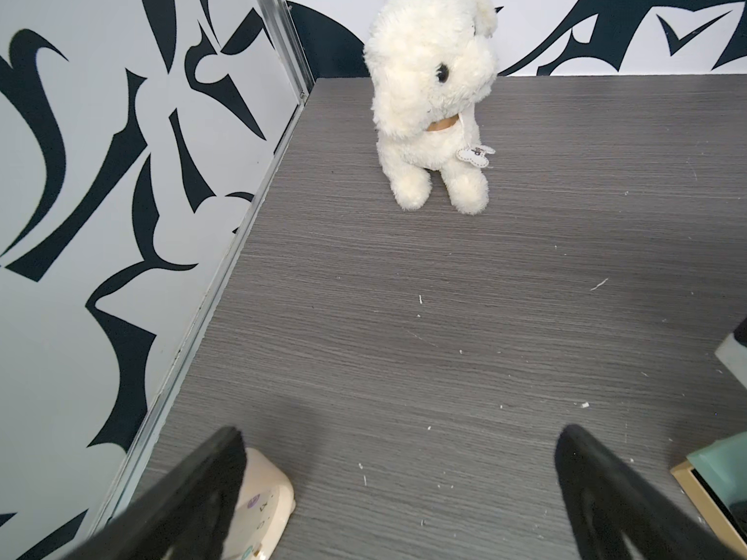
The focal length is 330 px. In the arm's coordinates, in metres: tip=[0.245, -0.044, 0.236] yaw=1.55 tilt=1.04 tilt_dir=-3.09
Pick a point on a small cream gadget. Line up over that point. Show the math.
Small cream gadget: at (266, 505)
Where the gripper would land: (425, 469)
Error right in the image ≈ -0.121 m
Error up in the image ≈ -0.023 m
Image right, in the arm's axes = (cos(yaw), sin(yaw)) = (cos(1.55), sin(1.55)) = (0.021, 1.000)
Image up, in the arm's axes = (-sin(yaw), cos(yaw)) = (-1.000, 0.021)
Move = error right × image right + error up × image up = -0.121 × (0.021, 1.000) + (-0.023) × (-1.000, 0.021) = (0.020, -0.121) m
Target = tip + move = (0.245, -0.044) + (0.020, -0.121) = (0.265, -0.165) m
Distance to move = √(0.020² + (-0.121)²) = 0.123 m
Lined up to begin with (within 0.02 m)? 0.123 ≥ 0.02, so no
